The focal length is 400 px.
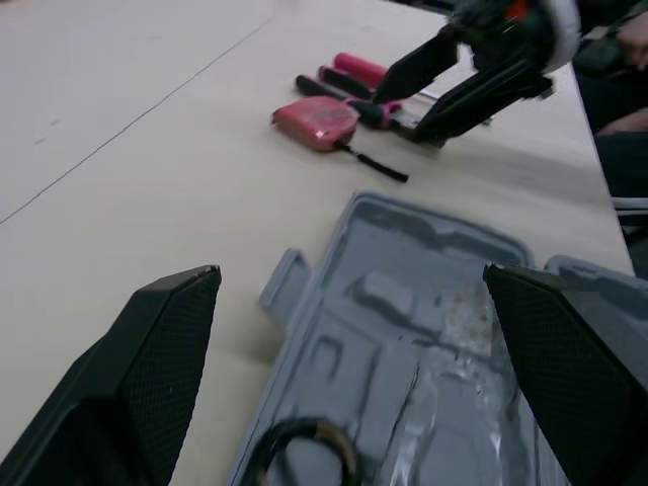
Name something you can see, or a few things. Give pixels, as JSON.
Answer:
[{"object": "black ring", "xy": [304, 451]}]

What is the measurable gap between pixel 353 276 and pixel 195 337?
14.7 cm

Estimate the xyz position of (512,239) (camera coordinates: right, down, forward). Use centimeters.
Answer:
(12.2, -0.4, 24.8)

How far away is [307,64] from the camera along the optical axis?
43.6cm

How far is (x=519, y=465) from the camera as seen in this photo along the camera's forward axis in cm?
16.6

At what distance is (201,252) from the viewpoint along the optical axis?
23.7 centimetres

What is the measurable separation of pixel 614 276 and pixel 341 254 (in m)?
0.16

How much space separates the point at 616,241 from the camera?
0.29 meters

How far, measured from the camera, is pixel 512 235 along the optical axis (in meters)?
0.28

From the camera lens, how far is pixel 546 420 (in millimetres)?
76

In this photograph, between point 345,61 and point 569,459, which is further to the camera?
point 345,61

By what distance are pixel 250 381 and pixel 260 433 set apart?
1.20 inches

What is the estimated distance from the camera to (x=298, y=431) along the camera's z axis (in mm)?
164

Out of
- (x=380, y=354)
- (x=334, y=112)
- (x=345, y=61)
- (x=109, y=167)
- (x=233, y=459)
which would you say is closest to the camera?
(x=233, y=459)

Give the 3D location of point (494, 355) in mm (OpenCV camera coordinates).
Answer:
(90, 57, 203)

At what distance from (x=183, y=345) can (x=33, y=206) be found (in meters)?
0.24

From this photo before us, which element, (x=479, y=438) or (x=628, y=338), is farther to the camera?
(x=479, y=438)

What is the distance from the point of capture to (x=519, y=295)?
8.6 centimetres
